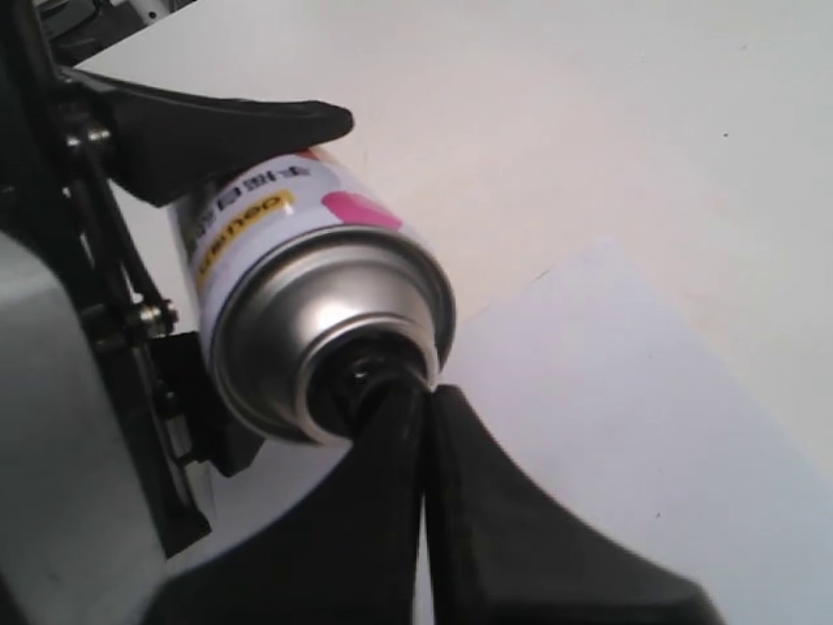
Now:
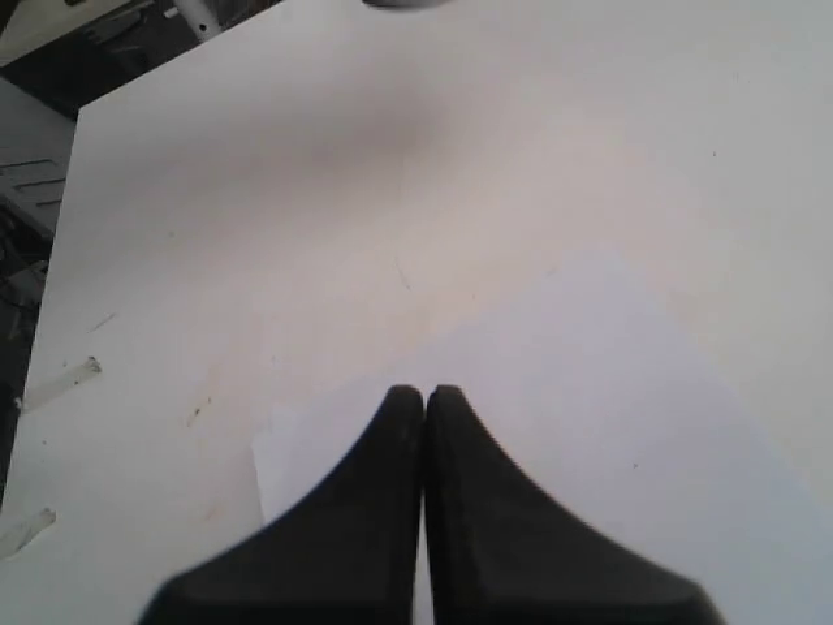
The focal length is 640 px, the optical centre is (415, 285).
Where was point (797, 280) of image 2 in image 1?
out of view
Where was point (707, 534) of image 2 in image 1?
[763, 606]
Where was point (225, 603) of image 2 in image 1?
on the gripper
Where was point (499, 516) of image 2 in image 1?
on the gripper
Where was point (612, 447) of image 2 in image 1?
[637, 490]
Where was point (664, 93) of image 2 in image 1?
[675, 58]
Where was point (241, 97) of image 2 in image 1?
[192, 72]
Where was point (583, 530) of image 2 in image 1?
on the gripper
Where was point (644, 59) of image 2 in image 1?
[650, 20]
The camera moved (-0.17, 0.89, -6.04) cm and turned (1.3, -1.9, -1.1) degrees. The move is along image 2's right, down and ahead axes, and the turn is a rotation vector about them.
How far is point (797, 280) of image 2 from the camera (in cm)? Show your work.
Same point in image 1: out of view, so can't triangulate
Estimated depth ≈ 31.3 cm
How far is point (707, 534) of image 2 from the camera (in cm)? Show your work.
Same point in image 1: (763, 606)
Lens distortion: small
With the camera's turn undone = (763, 606) rotated by (-1.3, 1.9, 1.1) degrees = (789, 638)
Disparity in y = 638 − 534 = 104 px
Pixels from centre = 638 − 285 = 353 px
Depth = (focal length × move down − pixels from centre × move ahead) / disparity = (640 × 0.89 − 353 × (-6.04)) / 104 = (569.6 − (-2132.12)) / 104 = 2701.72 / 104 = 26.0 cm
